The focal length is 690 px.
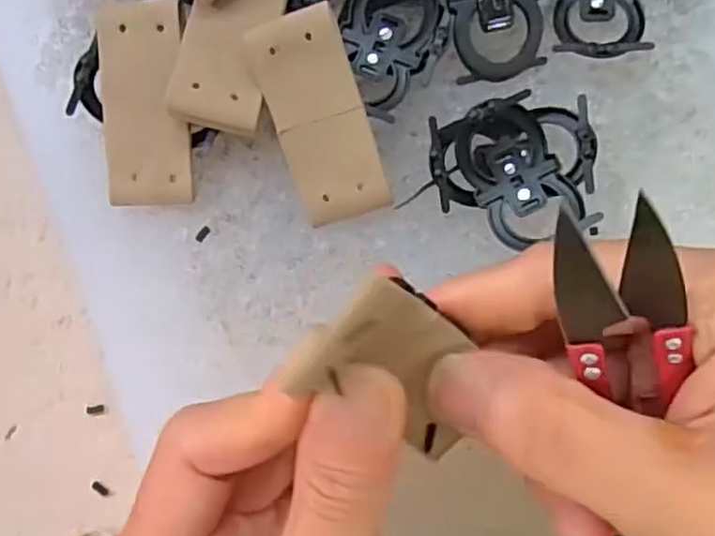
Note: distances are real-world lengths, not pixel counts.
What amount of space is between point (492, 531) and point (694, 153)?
0.435ft

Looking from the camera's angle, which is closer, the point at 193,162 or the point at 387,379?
the point at 387,379

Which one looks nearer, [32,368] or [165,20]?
[165,20]

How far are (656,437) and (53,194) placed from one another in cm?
19.0

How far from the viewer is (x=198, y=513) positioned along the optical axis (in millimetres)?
148

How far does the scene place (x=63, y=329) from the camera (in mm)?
241

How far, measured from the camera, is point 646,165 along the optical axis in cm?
21.4

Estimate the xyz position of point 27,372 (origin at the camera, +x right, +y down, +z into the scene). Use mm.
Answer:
(-114, 36, 241)

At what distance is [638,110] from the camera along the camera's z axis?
0.215 m

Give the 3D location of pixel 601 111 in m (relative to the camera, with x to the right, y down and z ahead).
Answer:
(0.076, -0.049, 0.215)

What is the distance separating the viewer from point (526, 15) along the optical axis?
209 millimetres

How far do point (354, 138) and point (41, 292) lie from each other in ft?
0.411

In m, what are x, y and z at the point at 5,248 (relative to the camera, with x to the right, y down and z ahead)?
(-0.125, -0.007, 0.245)

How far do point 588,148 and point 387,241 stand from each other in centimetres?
6.6

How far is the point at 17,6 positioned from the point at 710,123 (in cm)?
22.8

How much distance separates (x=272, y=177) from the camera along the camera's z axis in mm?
221

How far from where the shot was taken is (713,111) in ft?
0.699

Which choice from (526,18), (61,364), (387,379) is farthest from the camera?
(61,364)

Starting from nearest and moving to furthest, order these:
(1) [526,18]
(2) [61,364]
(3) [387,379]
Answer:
(3) [387,379]
(1) [526,18]
(2) [61,364]

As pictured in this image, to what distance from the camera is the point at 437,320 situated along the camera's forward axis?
0.149 meters

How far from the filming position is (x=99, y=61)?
0.213 metres

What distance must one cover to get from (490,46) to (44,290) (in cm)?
17.1

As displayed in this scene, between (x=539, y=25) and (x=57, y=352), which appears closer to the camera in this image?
(x=539, y=25)
